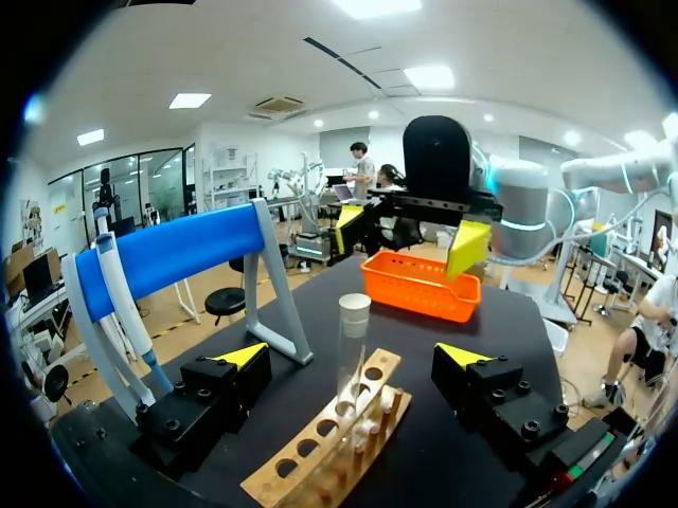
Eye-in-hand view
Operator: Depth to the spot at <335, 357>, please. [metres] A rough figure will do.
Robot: 0.4 metres
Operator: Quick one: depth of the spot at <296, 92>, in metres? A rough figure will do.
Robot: 2.8 metres
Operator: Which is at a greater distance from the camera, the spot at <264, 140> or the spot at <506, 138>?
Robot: the spot at <264, 140>
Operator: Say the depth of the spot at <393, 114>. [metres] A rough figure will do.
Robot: 3.9 metres
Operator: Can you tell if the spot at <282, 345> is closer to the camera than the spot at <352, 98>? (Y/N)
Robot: Y
